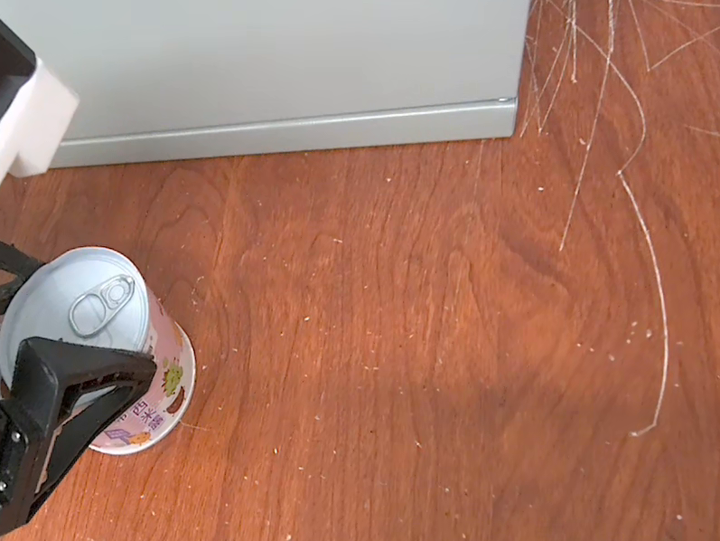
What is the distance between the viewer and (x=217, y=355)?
29.7 cm

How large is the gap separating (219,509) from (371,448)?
0.237ft

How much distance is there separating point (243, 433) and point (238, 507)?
32mm

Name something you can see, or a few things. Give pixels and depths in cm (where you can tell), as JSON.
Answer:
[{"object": "pink can", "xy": [157, 395]}, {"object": "floor", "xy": [383, 481], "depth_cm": 26.1}]

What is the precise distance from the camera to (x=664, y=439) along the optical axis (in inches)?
10.36

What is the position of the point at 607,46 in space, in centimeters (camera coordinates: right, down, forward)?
(11.0, -9.8, 35.7)

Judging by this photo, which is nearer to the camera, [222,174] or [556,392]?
[556,392]

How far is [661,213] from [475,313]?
0.08m

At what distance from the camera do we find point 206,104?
329mm

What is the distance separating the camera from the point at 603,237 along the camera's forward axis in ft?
1.01

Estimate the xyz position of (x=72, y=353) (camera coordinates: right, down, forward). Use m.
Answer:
(-0.093, 0.025, 0.182)

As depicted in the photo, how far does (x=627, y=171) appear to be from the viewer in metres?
0.32

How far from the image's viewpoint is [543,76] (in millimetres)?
354

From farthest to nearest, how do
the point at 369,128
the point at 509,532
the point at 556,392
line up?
the point at 369,128 > the point at 556,392 > the point at 509,532

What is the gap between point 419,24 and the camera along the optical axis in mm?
289

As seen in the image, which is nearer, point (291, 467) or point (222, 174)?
point (291, 467)

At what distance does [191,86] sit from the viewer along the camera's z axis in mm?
318

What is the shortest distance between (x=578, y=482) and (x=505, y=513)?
2.9 centimetres
